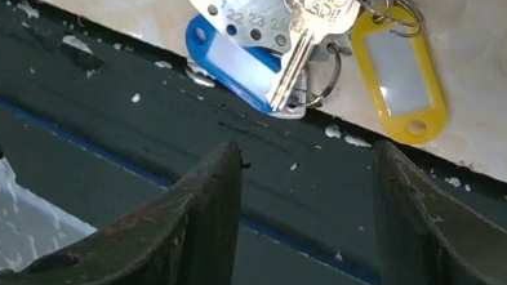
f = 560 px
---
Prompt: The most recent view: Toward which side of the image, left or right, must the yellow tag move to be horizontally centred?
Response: left

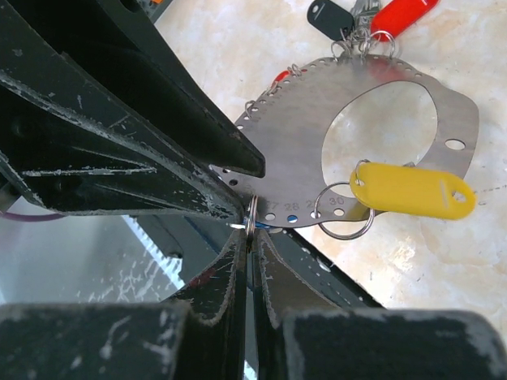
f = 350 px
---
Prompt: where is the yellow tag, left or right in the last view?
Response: right

